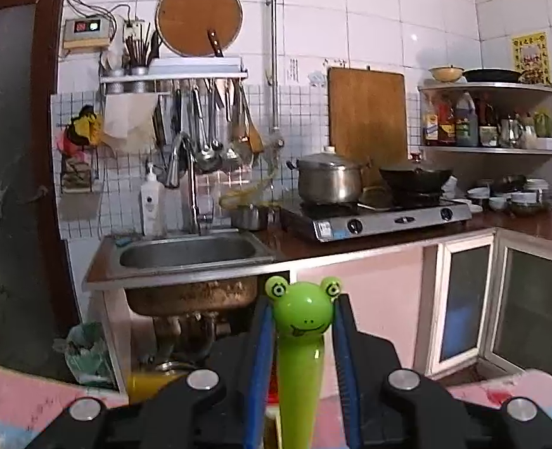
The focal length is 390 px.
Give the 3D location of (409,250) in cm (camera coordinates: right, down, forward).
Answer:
(48.9, 10.0, 138.3)

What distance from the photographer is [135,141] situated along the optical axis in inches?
54.73

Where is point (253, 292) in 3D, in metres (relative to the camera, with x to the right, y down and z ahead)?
(-0.074, 0.220, 1.248)

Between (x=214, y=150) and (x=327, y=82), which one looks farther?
(x=327, y=82)

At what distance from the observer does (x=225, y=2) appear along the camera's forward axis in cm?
146.9

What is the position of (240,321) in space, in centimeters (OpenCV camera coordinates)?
(-14.8, 39.9, 156.5)

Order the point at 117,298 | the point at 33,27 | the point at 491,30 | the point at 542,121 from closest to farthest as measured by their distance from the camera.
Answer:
the point at 117,298
the point at 33,27
the point at 542,121
the point at 491,30

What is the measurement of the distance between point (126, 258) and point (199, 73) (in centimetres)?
77.2

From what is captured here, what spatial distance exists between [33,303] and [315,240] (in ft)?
4.16

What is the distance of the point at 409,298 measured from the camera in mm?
1431

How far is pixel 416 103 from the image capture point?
1.88 metres

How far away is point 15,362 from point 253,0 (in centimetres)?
201.2

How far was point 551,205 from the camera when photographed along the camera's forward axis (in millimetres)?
1654

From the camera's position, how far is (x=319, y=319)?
0.11 meters

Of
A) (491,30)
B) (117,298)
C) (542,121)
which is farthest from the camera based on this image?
(491,30)

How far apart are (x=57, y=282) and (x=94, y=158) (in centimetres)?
56.8

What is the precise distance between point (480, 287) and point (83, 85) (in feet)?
6.06

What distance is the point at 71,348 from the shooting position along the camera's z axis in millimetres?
1287

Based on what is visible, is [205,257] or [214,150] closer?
[205,257]

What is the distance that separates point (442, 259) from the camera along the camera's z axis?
1.37 m

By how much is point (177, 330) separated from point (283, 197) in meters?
0.73

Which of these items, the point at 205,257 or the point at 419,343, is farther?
the point at 419,343

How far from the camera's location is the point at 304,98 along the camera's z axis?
1676mm
